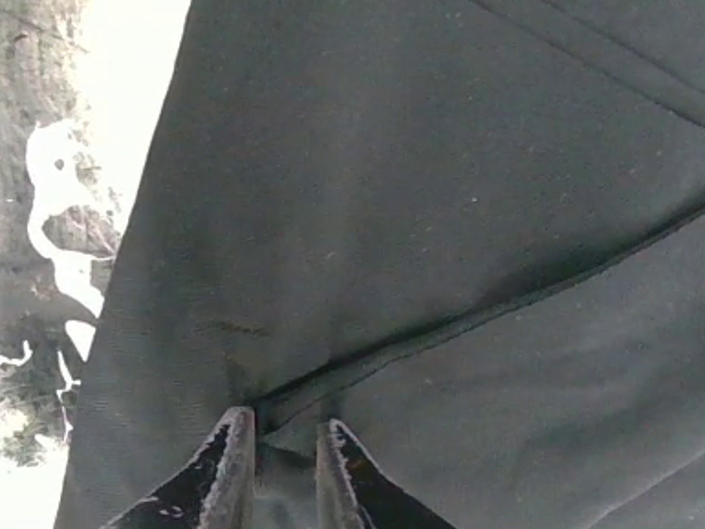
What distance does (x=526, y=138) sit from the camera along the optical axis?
12.3cm

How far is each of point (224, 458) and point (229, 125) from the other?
0.058 meters

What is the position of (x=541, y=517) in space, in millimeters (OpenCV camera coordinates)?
(41, 55, 153)

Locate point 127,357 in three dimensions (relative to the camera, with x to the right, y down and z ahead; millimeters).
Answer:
(-49, 20, 150)

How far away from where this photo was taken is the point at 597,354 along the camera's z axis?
13.8cm

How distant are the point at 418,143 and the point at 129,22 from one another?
0.052 meters

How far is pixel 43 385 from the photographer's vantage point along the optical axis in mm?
154

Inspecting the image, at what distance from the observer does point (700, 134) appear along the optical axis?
118 millimetres

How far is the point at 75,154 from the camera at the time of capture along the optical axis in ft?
0.428

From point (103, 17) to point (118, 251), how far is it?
0.043m

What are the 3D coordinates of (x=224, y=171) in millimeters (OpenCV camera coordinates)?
(-23, -17, 132)

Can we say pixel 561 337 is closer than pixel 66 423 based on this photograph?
Yes

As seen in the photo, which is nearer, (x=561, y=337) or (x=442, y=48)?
(x=442, y=48)

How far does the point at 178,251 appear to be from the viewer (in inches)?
5.48

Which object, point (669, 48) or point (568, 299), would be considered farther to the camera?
point (568, 299)

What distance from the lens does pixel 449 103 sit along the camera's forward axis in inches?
4.78

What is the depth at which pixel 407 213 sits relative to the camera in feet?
0.436

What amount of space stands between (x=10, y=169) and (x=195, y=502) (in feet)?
0.254

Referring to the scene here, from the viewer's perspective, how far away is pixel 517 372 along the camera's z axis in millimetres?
142

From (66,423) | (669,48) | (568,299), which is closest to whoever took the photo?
(669,48)

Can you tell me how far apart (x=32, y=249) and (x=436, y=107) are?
83 millimetres

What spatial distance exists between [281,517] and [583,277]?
0.091 m

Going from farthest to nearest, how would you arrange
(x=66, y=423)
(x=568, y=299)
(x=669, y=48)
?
(x=66, y=423), (x=568, y=299), (x=669, y=48)
